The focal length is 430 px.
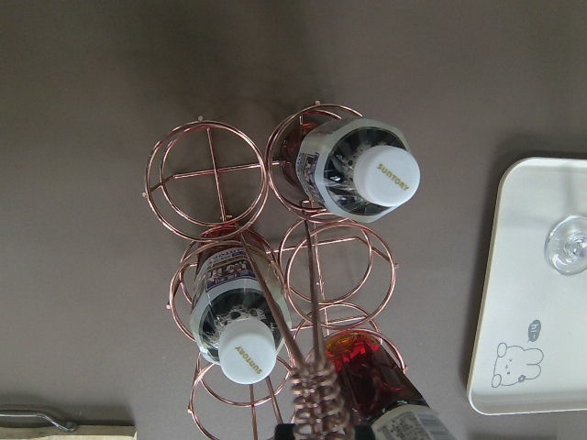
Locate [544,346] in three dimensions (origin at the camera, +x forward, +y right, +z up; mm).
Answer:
(508, 299, -148)

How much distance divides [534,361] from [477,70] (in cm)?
34.8

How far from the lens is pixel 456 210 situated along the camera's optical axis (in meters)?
0.455

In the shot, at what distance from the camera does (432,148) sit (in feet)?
1.430

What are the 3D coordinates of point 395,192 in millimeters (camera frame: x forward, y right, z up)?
(215, 51, 15)

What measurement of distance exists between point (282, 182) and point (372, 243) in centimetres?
11.7

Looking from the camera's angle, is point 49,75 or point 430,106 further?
point 430,106

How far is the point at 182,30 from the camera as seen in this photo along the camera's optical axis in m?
0.381

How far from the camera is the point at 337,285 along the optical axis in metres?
0.456

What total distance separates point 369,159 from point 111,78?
28.0 centimetres

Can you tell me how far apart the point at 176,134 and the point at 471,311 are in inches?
14.67

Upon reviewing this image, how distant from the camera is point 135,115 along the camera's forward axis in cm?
39.2

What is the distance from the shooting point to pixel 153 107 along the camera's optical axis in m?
0.392

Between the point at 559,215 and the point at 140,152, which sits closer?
the point at 140,152

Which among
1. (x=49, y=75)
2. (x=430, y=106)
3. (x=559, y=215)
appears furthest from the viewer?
(x=559, y=215)

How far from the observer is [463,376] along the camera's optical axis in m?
0.504

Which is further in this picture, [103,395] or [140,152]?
[103,395]

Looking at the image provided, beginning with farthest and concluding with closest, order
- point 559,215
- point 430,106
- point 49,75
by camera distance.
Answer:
point 559,215 > point 430,106 > point 49,75

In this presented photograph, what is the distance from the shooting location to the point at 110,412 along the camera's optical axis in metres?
0.455

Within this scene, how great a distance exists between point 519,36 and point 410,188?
0.312 metres

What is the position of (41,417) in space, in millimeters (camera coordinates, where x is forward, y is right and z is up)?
(435, -259, -200)

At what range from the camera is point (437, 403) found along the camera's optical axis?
50.8 cm

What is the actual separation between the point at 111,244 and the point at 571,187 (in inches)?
19.17
